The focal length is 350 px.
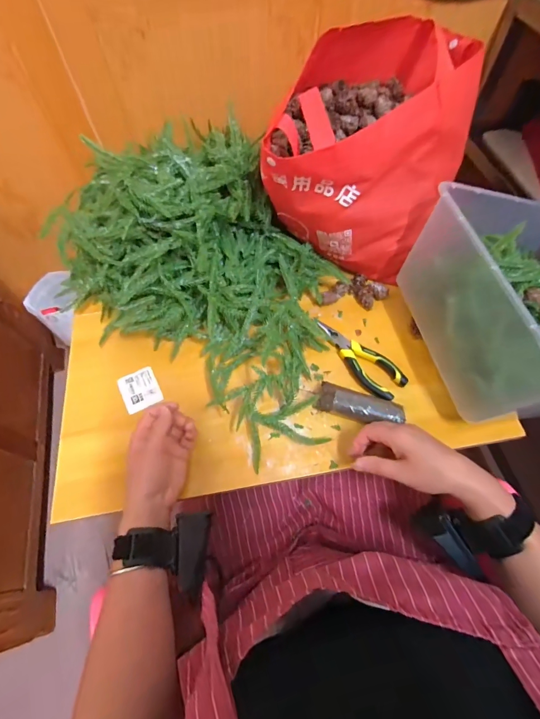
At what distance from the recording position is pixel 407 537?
0.43 meters

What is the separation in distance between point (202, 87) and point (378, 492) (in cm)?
69.1

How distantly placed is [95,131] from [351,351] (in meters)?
0.59

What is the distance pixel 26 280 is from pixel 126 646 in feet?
2.90

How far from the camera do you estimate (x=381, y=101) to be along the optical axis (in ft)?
1.73

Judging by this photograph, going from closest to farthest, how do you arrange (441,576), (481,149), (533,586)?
(441,576), (533,586), (481,149)

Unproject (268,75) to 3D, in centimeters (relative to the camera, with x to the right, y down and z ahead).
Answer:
(-0.2, -48.7, 60.2)

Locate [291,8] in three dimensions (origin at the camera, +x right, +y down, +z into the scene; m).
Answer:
(0.033, -0.539, 0.539)

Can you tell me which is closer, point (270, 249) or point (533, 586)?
point (533, 586)

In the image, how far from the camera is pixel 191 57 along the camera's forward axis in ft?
1.82

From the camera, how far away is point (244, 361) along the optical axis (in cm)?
50.3

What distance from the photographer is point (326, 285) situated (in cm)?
58.7

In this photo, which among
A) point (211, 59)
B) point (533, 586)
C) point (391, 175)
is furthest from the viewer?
point (211, 59)

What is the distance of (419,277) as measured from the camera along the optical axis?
0.49m

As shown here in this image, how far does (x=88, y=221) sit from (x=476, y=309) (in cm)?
52.8

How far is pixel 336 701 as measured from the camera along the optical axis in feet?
0.94

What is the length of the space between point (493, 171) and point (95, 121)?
0.73 metres

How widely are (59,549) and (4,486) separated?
0.882 ft

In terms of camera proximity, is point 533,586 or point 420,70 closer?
point 533,586

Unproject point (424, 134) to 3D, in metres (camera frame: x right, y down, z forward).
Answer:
(0.192, -0.280, 0.437)

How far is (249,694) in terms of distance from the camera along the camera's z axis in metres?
0.29

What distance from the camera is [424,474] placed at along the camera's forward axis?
1.170 feet

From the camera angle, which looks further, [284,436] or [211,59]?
[211,59]
